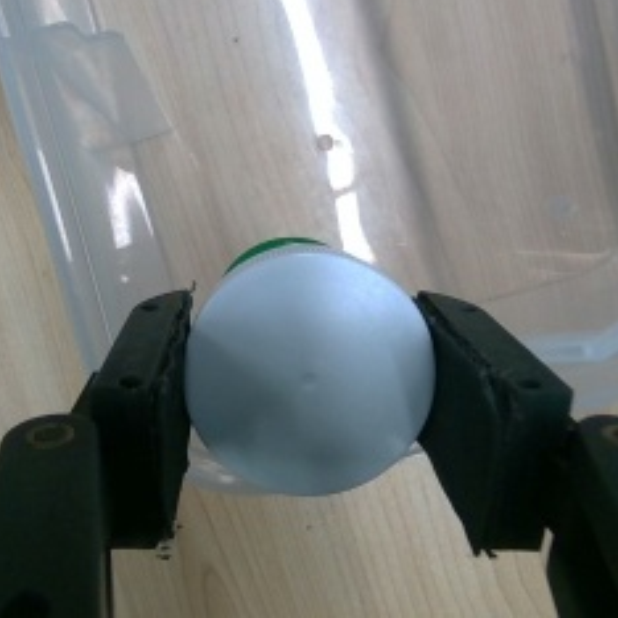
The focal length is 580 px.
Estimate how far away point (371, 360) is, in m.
0.085
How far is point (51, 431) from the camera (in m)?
0.071
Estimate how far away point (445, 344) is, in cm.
8.7
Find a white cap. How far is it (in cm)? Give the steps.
Pixel: (310, 344)
Opposite edges: (188, 369), (434, 369)
Apparent size = 434 − 188 = 246 px
True size ≈ 3.8 cm
Distance from the camera = focal length × true size / apparent size = 580 × 3.8 / 246 = 9.0 cm
